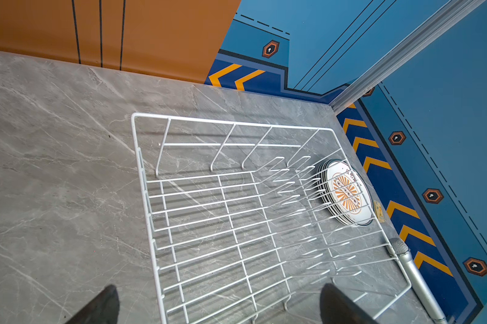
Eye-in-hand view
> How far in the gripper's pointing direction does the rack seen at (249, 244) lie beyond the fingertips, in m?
0.238
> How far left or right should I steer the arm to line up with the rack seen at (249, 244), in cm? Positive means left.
-5.9
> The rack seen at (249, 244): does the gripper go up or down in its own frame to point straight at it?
down
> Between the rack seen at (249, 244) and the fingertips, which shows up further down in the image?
the fingertips
